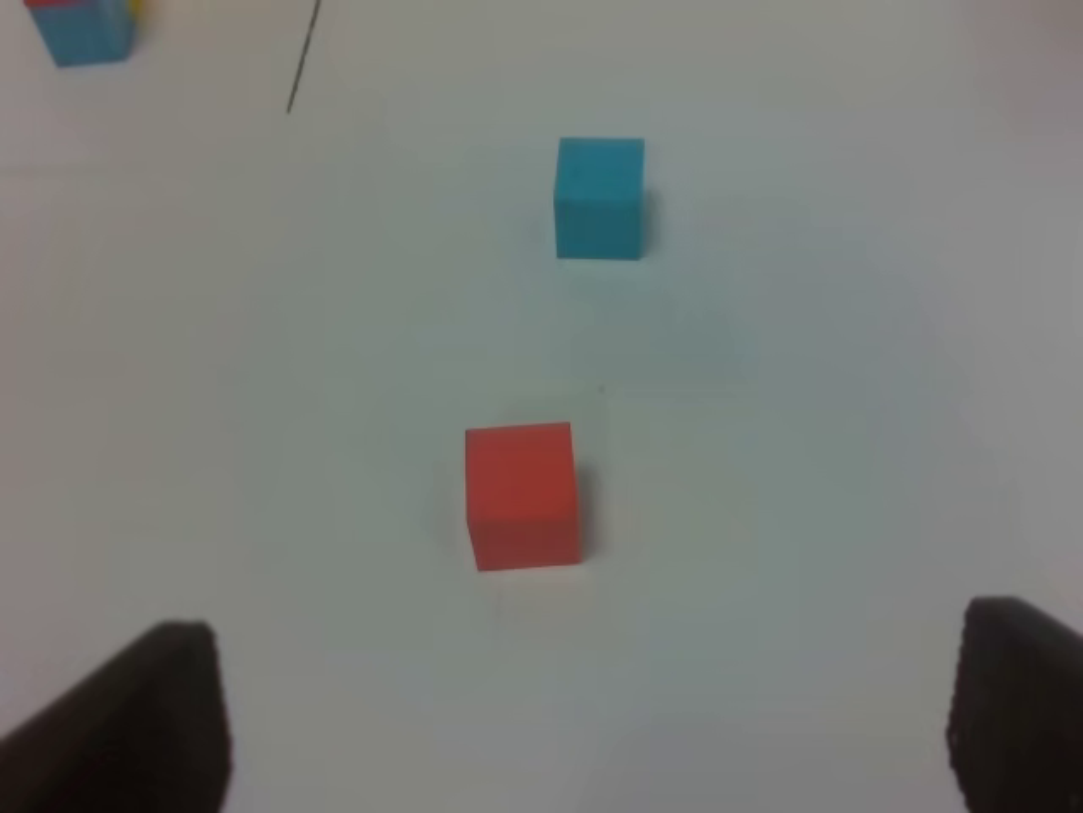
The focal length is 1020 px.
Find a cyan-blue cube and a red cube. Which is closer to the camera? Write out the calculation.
Cyan-blue cube: at (599, 199), depth ≈ 45.7 cm
Red cube: at (523, 493), depth ≈ 36.5 cm
Depths: 36.5 < 45.7
Answer: red cube
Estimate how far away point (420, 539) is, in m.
0.402
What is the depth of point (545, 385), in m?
0.444
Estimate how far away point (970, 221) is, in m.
0.486
